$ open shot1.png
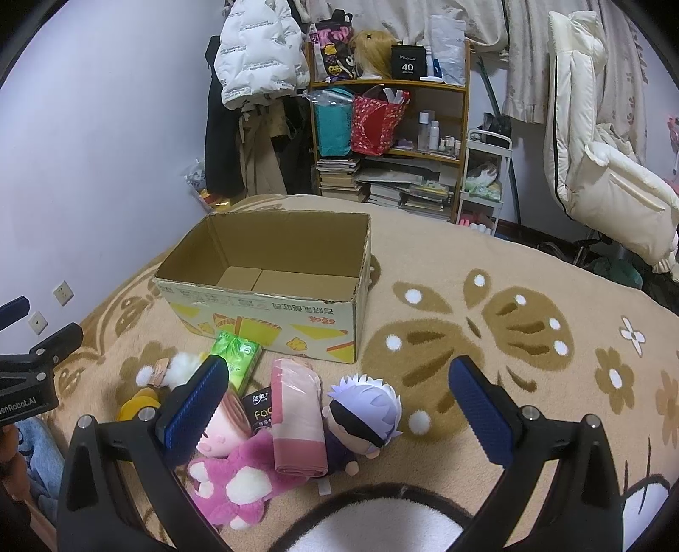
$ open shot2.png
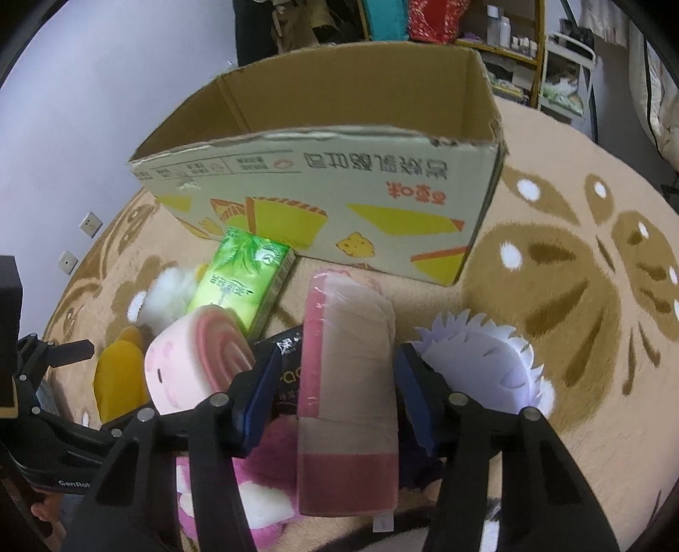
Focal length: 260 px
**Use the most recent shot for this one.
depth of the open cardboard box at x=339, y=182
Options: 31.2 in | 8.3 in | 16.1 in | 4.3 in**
4.3 in

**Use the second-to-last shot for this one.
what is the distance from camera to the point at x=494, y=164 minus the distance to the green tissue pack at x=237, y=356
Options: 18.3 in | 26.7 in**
26.7 in

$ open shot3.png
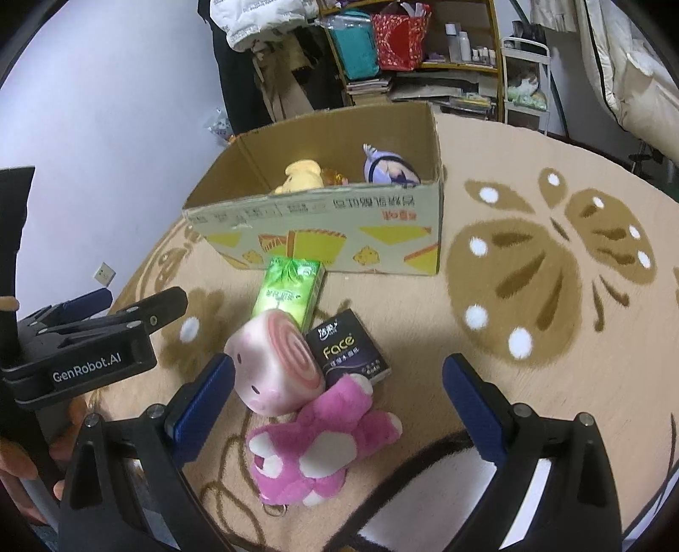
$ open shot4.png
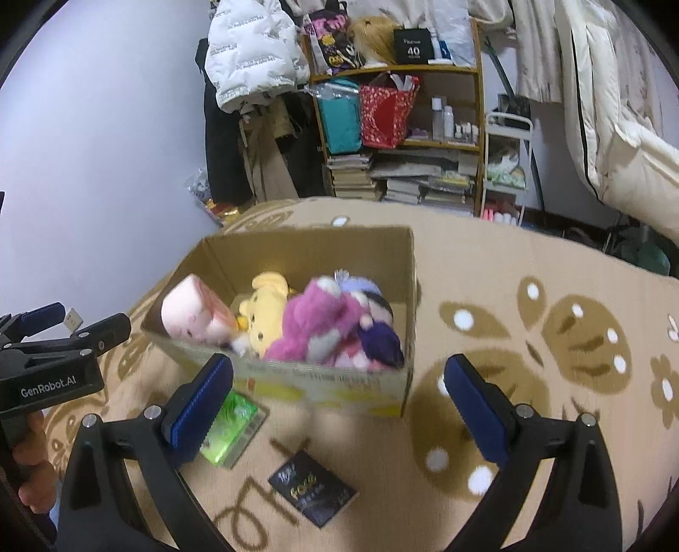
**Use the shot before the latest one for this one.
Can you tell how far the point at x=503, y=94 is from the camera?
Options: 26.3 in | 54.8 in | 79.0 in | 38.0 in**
26.3 in

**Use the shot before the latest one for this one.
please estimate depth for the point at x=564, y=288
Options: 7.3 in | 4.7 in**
7.3 in

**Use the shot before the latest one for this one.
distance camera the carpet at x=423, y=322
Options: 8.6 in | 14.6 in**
8.6 in

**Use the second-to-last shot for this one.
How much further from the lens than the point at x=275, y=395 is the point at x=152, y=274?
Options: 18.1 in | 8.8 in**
8.8 in

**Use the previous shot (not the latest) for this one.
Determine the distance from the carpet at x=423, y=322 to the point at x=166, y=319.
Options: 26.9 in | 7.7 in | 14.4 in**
7.7 in

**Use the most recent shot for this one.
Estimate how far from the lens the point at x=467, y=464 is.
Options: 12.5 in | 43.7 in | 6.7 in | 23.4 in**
6.7 in

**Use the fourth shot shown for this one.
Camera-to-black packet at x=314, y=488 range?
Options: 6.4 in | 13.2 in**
6.4 in

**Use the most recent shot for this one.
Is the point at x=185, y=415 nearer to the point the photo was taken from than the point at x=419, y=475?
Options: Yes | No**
Yes

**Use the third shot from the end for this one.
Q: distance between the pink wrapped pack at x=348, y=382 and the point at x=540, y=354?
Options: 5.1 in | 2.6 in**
5.1 in

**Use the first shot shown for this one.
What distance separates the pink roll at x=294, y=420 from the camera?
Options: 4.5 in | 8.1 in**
8.1 in

